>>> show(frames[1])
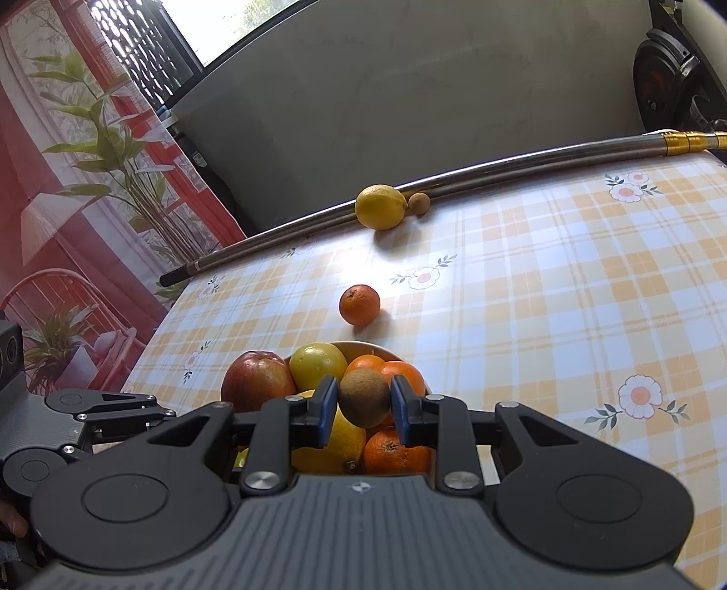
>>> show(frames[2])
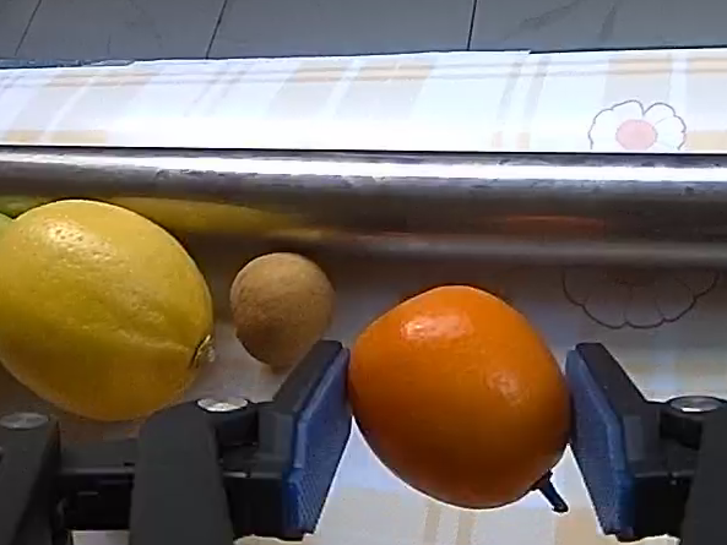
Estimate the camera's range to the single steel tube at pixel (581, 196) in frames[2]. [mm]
around 213 mm
